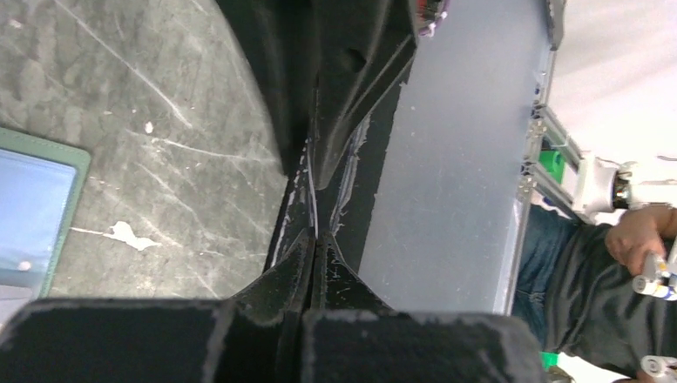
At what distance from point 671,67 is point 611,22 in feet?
1.022

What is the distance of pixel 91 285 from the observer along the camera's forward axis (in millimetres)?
264

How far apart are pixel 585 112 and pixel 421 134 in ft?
4.439

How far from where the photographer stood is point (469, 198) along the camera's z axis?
1.982 feet

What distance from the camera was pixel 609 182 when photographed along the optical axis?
0.879 meters

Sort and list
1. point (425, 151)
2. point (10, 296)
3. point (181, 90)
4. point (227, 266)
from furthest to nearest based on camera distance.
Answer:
point (425, 151)
point (227, 266)
point (181, 90)
point (10, 296)

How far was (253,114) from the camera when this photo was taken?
34.2cm

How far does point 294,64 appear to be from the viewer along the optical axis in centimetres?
13.2

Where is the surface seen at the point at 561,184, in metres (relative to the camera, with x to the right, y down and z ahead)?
(0.509, -0.017, 0.857)

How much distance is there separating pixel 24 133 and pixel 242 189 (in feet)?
0.517

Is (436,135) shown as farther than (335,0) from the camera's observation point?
Yes

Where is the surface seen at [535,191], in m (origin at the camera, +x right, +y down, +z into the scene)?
(0.428, -0.001, 0.817)

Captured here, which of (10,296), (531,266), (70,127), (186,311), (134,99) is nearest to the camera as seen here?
(186,311)

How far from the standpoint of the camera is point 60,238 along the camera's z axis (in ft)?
0.809

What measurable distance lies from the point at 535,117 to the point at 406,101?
0.416 meters

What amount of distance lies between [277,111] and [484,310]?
0.639 metres

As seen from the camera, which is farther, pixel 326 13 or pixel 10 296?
pixel 10 296

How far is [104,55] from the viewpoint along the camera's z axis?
0.261 metres

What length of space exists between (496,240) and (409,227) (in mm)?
262

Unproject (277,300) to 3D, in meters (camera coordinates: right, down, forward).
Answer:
(-0.013, 0.023, 0.079)

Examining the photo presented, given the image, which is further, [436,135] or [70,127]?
[436,135]

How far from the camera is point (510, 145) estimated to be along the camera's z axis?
2.277 ft

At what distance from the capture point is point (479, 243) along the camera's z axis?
2.092 ft
